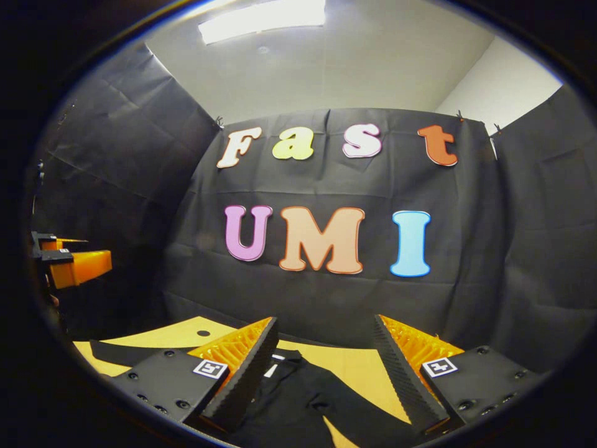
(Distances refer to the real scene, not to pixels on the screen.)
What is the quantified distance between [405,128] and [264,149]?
2.798ft

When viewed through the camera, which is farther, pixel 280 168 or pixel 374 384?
pixel 280 168

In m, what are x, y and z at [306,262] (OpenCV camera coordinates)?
(0.037, 0.193, 0.914)

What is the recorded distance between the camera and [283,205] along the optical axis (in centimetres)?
102.9

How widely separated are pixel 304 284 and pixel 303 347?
1.079 feet

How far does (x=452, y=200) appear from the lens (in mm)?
773

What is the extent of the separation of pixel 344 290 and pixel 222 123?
165.6cm

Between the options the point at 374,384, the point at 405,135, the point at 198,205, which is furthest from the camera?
the point at 198,205

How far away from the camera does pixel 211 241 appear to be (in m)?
1.12

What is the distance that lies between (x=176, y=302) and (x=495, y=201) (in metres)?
2.00

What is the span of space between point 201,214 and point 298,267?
740mm

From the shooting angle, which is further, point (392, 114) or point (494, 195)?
point (392, 114)

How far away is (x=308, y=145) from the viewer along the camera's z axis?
1.10m

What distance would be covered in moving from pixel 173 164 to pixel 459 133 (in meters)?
1.75

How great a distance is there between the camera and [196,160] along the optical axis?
1.26 meters

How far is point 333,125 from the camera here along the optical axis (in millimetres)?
1114

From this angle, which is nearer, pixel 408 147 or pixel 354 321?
pixel 354 321

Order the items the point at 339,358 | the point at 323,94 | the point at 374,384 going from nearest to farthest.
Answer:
the point at 374,384, the point at 339,358, the point at 323,94

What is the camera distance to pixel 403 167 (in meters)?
0.89

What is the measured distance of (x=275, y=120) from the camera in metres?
1.28

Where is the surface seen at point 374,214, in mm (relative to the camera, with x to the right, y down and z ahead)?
(334, -52, 872)

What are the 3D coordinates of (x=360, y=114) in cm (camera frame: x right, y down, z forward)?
(36.1, -80.2, 109.2)

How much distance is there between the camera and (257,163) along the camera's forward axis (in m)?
1.17
